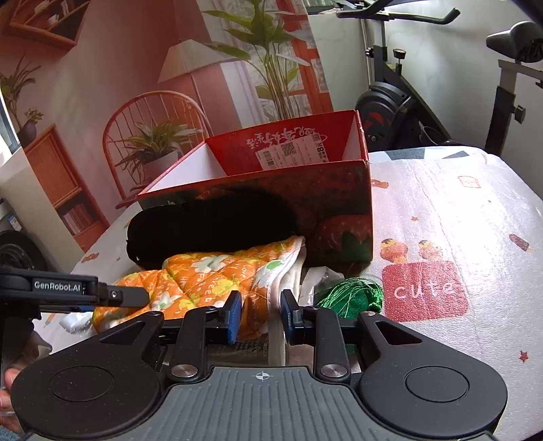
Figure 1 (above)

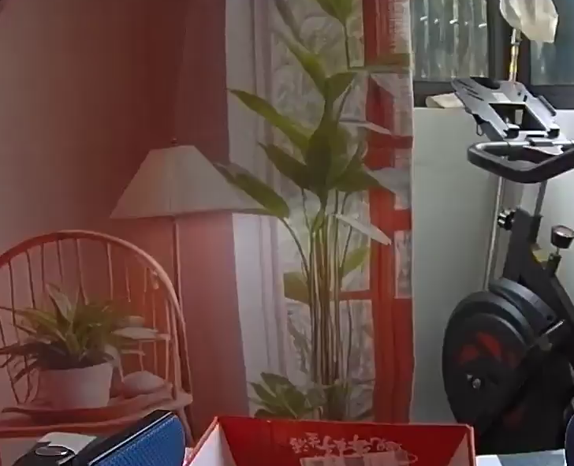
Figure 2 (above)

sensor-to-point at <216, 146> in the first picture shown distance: 498 millimetres
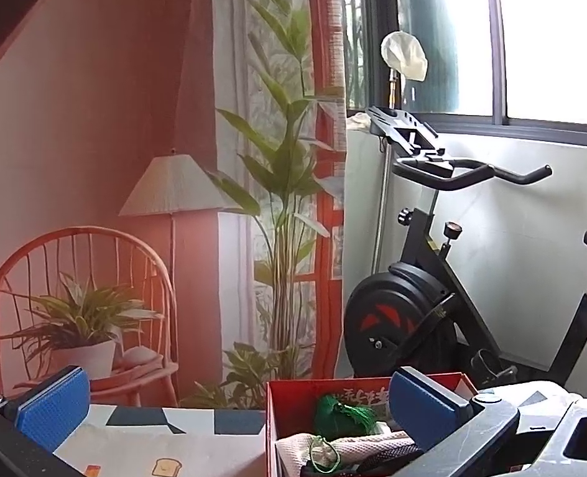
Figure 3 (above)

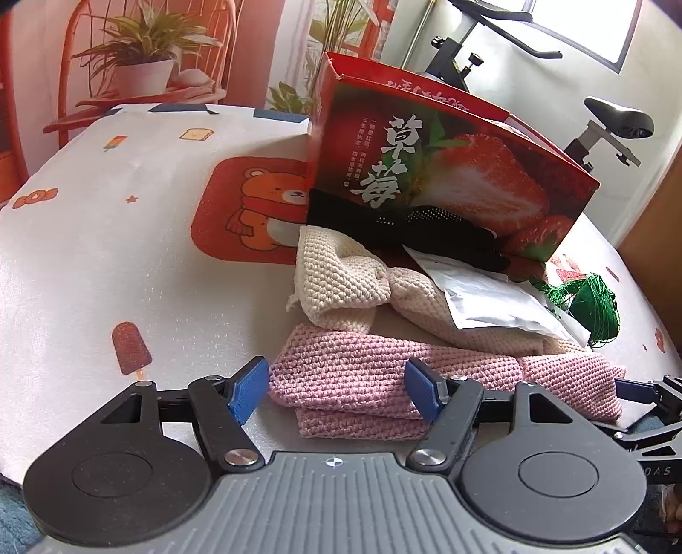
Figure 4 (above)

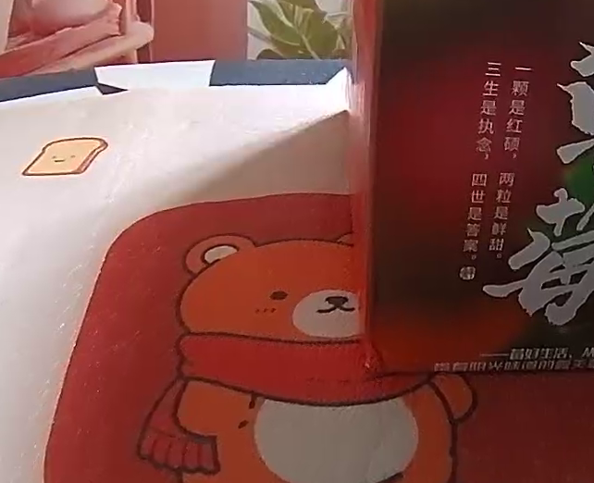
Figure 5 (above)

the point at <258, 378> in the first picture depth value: 55 millimetres
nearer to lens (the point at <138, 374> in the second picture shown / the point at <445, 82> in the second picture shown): the point at <138, 374> in the second picture shown
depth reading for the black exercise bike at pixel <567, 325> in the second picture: 1163 millimetres
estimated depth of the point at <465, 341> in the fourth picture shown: 201 millimetres
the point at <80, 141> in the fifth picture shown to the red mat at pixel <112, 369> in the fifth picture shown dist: 199 millimetres
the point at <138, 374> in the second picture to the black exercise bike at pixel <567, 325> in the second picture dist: 902 millimetres
